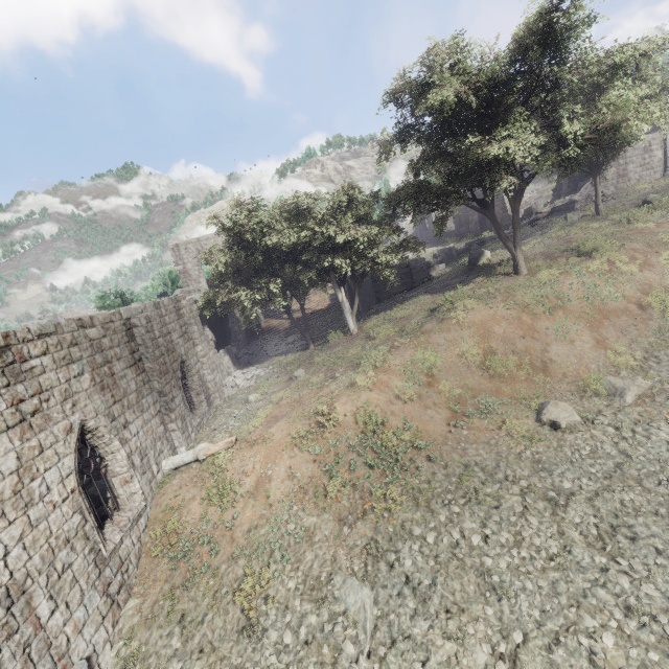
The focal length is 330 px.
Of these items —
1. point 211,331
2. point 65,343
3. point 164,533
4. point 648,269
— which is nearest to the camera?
point 65,343

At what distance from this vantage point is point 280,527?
9.31m

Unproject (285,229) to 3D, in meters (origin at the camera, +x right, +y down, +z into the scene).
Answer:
(-2.52, -5.45, 17.36)

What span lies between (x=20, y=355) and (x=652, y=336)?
2068 centimetres

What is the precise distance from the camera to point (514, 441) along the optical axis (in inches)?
425

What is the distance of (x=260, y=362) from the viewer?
25.0 metres

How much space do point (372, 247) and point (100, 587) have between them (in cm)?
1649

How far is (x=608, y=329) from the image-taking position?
14.1m

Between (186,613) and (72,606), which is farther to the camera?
(186,613)

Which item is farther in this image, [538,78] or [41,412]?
[538,78]

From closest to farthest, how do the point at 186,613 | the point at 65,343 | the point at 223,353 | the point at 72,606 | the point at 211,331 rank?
the point at 72,606 → the point at 186,613 → the point at 65,343 → the point at 223,353 → the point at 211,331

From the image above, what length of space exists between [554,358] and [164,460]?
614 inches

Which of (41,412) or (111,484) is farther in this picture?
(111,484)

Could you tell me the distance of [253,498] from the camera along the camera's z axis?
10070 mm

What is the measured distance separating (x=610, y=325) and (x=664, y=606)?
10.9 m

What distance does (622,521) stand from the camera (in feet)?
26.6

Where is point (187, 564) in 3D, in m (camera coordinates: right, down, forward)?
(-4.00, 6.27, 9.10)

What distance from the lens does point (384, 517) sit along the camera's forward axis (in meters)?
8.99

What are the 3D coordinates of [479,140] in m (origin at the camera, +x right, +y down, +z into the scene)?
(6.37, -8.53, 14.72)

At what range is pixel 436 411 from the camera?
40.3ft

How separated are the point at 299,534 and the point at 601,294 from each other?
1595cm

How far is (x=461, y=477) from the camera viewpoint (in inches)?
380

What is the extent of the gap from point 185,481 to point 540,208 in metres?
38.3
